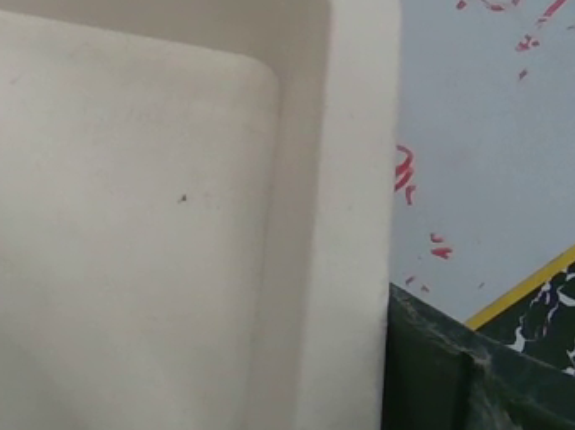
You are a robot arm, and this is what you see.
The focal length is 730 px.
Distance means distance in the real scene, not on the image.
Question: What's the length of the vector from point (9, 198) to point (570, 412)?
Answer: 11.2 centimetres

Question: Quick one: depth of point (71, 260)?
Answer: 14.4 centimetres

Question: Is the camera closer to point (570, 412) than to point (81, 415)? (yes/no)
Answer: yes

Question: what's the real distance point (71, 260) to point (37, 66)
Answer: 4.6 centimetres

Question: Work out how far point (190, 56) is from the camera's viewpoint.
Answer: 16.0 centimetres

